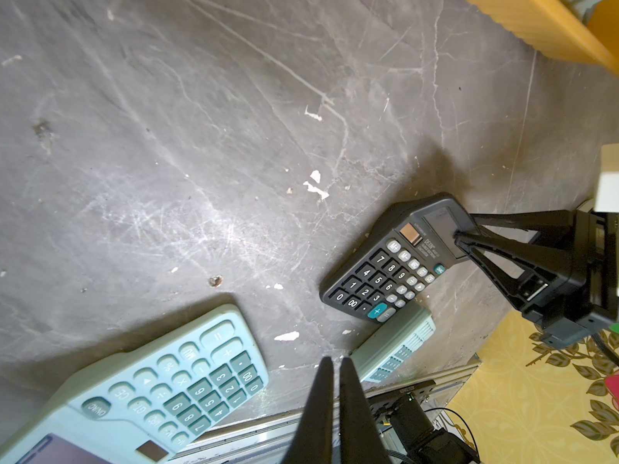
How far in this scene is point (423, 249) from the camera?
0.789ft

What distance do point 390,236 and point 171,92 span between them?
0.176 meters

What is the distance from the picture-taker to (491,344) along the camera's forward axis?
63.8cm

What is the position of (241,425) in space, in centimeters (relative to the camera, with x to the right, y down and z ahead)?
(-7.6, 20.9, 31.4)

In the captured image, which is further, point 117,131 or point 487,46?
point 487,46

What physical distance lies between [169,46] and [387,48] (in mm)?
124

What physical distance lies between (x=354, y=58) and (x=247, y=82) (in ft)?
0.223

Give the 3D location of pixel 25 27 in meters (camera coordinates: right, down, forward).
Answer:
(-0.108, -0.073, 0.107)

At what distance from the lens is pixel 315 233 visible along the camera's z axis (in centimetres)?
21.4

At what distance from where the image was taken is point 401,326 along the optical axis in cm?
29.7

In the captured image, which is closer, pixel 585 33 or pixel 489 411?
pixel 585 33

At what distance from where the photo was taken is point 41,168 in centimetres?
13.1

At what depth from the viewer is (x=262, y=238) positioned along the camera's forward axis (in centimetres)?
19.7

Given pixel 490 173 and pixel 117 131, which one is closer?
pixel 117 131

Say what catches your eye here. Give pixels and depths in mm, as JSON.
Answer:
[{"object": "orange-yellow storage box", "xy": [561, 36], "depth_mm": 139}]

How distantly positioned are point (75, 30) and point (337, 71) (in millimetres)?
121

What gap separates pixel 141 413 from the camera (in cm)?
20.0

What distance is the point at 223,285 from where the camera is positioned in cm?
20.5
